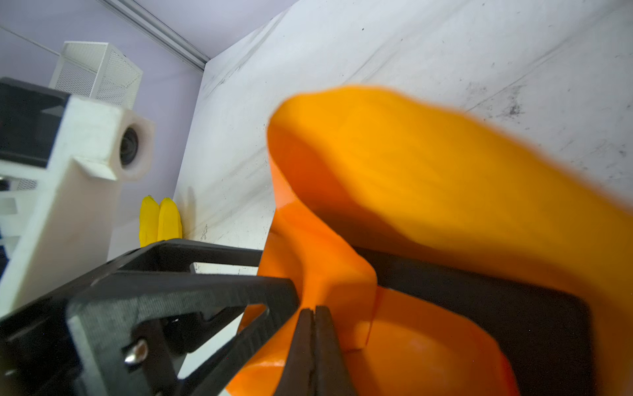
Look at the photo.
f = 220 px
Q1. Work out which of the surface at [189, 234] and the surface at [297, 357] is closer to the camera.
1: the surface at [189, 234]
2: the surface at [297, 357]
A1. 2

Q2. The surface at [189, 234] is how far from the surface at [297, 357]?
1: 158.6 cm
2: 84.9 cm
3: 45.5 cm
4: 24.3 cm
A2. 3

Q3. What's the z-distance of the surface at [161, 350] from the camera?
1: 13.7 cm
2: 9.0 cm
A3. 2

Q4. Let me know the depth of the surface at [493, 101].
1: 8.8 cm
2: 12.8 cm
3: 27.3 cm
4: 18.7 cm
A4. 4

